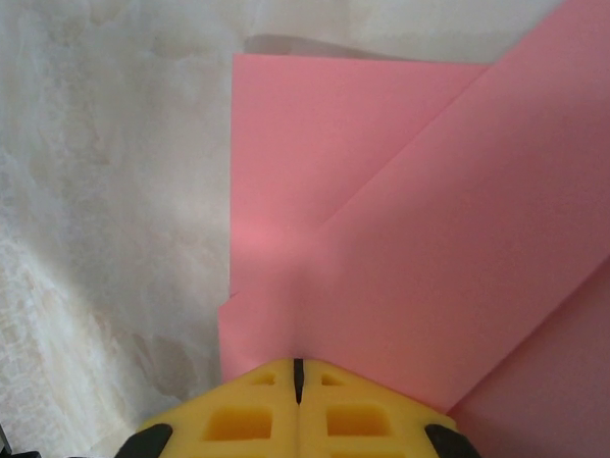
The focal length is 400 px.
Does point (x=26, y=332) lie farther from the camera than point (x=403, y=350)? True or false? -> true
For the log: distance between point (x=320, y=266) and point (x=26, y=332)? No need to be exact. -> 11 inches
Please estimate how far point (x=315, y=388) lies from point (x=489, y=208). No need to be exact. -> 2 inches
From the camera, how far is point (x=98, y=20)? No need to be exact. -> 5 inches
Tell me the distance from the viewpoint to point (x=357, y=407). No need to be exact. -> 3 inches
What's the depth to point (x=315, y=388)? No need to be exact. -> 3 inches
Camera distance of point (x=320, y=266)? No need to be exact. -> 3 inches
